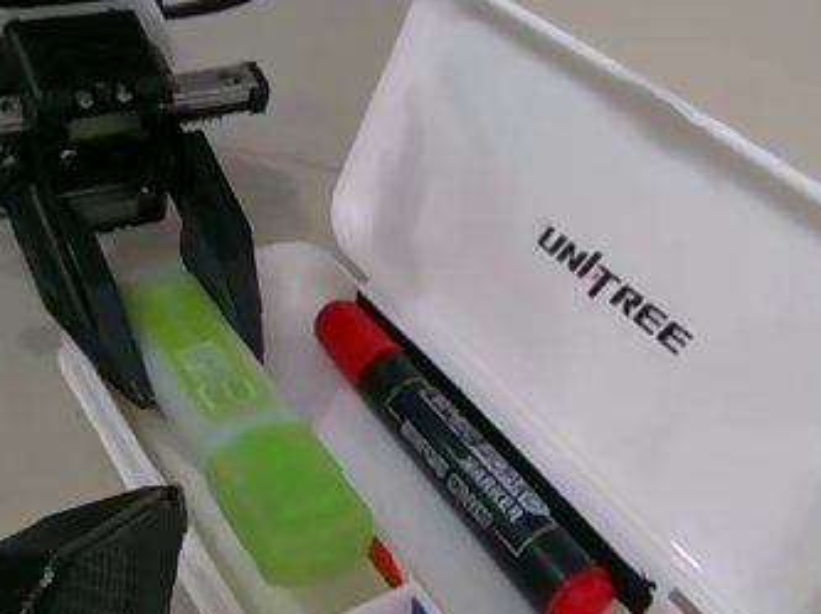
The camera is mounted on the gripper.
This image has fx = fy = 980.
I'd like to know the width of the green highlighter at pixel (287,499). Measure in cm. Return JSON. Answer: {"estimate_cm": 2.6}
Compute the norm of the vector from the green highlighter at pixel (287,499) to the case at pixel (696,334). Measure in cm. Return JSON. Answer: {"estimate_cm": 9.6}
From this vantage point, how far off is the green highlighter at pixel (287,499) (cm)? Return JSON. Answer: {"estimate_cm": 21.8}
